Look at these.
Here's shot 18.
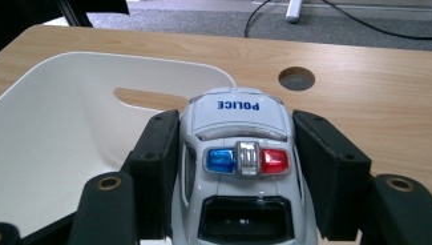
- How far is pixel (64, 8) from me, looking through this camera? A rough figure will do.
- around 1.4 meters
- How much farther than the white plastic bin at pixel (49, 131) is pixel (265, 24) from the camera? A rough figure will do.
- around 1.3 meters
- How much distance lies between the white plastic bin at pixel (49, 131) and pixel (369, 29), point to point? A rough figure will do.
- around 1.6 meters
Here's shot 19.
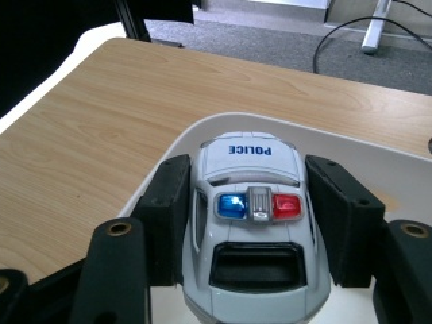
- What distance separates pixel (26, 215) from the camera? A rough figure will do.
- around 0.3 meters
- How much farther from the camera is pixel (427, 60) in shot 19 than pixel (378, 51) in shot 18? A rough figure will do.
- 0.9 meters
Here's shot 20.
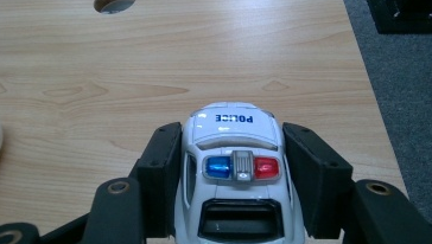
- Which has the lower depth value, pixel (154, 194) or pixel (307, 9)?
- pixel (154, 194)
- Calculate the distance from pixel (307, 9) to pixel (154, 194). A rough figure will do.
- around 0.3 meters
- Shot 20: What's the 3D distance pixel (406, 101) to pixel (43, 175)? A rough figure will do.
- around 1.1 meters
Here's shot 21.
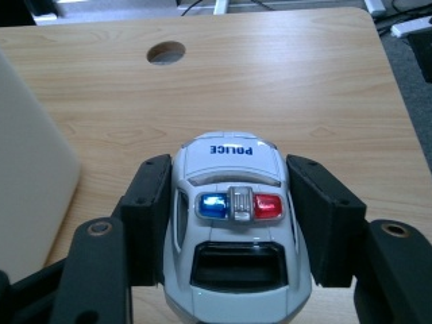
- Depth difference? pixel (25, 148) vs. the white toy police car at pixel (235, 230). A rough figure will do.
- around 0.1 meters
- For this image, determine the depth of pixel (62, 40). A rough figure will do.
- around 0.4 meters
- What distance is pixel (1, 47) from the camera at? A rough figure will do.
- around 0.4 meters
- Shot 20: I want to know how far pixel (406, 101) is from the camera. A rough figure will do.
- around 1.0 meters
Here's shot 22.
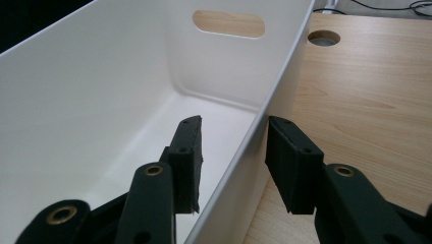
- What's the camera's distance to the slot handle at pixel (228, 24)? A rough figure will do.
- around 0.4 meters
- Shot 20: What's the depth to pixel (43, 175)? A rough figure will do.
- around 0.2 meters
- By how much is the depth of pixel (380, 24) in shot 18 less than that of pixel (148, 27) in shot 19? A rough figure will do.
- 0.3 meters
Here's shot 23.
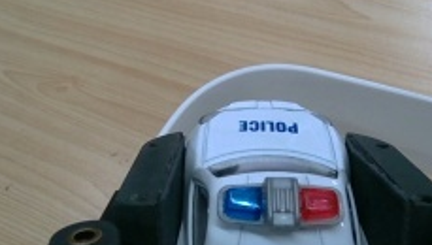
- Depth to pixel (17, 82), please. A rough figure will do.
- around 0.3 meters
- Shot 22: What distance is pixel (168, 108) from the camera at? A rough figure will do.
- around 0.3 meters
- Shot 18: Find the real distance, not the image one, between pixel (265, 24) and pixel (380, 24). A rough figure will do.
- around 0.6 meters
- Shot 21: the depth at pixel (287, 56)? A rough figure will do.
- around 0.3 meters
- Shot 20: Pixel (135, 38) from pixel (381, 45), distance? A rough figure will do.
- around 1.2 meters
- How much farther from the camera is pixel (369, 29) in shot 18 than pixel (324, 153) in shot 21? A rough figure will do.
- 1.2 meters
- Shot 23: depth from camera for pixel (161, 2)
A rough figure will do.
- around 0.4 meters
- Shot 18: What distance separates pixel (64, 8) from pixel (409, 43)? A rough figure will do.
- around 1.7 meters
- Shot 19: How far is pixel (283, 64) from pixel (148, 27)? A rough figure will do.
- around 0.9 meters
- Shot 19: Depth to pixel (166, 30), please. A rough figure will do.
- around 1.7 meters
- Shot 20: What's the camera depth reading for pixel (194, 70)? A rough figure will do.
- around 0.2 meters
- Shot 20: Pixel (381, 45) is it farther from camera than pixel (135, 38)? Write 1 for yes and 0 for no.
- 1
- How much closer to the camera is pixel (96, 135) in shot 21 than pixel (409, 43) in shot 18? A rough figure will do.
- 1.1 meters
